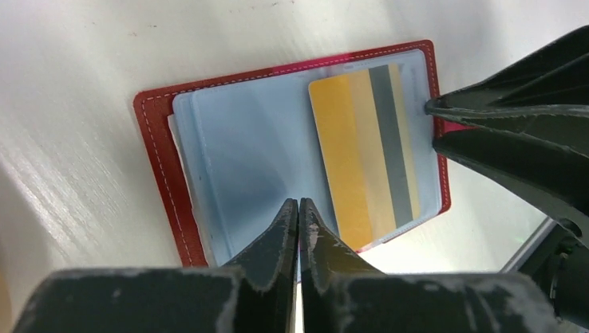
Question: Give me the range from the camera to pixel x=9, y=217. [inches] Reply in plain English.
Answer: Pixel x=9, y=217 has a depth from the camera of 4.7 inches.

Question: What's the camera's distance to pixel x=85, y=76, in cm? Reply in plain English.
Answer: Pixel x=85, y=76 appears at a camera distance of 12.3 centimeters.

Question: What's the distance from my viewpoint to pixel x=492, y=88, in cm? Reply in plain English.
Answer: In camera coordinates, pixel x=492, y=88 has a depth of 16.4 centimeters.

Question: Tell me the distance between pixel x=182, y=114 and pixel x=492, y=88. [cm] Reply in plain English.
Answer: Measured point to point, pixel x=182, y=114 and pixel x=492, y=88 are 14.3 centimeters apart.

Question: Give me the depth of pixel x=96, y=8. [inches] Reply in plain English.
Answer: The camera sees pixel x=96, y=8 at a depth of 4.8 inches.

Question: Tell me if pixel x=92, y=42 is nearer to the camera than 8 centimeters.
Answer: no

